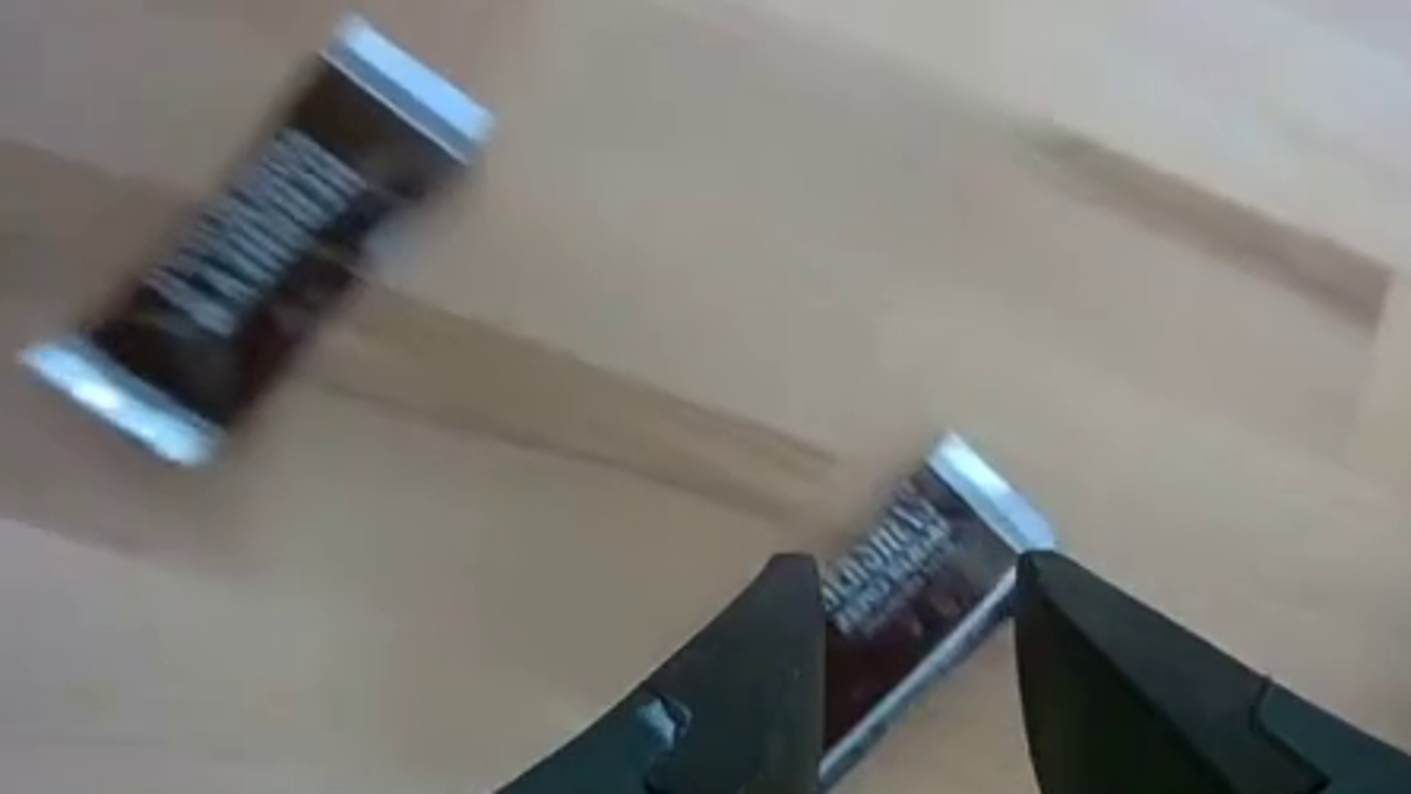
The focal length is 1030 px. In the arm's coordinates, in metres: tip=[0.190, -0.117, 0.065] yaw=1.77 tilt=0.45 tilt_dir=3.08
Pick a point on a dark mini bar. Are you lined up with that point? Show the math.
Dark mini bar: at (903, 605)
Spot straight below the gripper: (850, 564)
Offset right in the image ≈ 0.010 m
Offset up in the image ≈ -0.007 m
Image right, in the arm's axes = (cos(yaw), sin(yaw)) = (cos(1.77), sin(1.77)) = (-0.198, 0.980)
Image up, in the arm's axes = (-sin(yaw), cos(yaw)) = (-0.980, -0.198)
Move = offset right × image right + offset up × image up = 0.010 × (-0.198, 0.980) + (-0.007) × (-0.980, -0.198) = (0.005, 0.011) m
Target = tip + move = (0.190, -0.117) + (0.005, 0.011) = (0.195, -0.106) m
Length of the move = √(0.005² + 0.011²) = 0.012 m
Lined up (within 0.02 m)? 0.012 < 0.02, so yes
